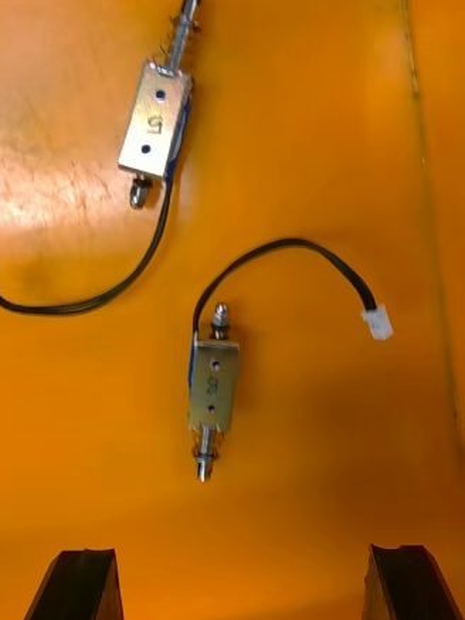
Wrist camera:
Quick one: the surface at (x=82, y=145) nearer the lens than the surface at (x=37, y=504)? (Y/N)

Y

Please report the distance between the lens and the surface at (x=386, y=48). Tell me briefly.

Around 16.2 centimeters.

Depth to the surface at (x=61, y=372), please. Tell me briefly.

It's about 18.6 centimeters away.

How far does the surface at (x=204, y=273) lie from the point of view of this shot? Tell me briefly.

Roughly 17.8 centimeters.

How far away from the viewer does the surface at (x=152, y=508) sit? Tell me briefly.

Depth: 19.9 centimeters.

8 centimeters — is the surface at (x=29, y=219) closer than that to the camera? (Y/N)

N

